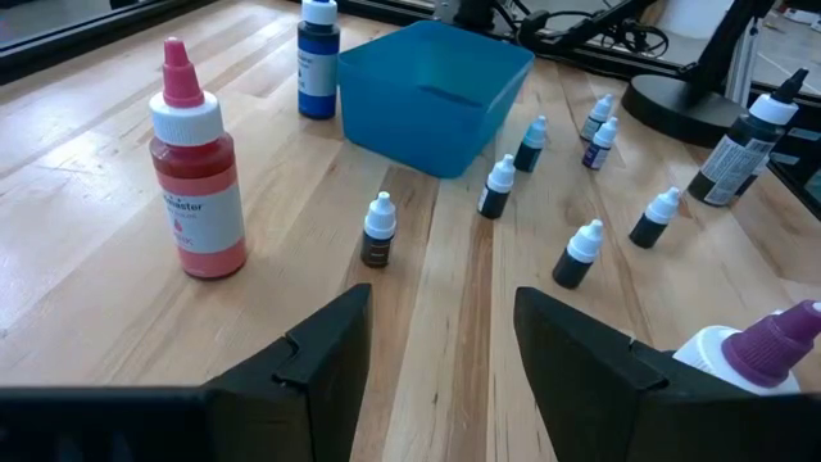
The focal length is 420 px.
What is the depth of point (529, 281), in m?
0.264
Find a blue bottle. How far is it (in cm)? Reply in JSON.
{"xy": [317, 36], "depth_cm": 32.9}
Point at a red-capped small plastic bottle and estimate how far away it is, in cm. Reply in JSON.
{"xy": [193, 143], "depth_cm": 17.4}
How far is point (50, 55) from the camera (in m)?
0.366
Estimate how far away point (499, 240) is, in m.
0.289
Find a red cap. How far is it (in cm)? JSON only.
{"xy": [184, 95], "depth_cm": 16.6}
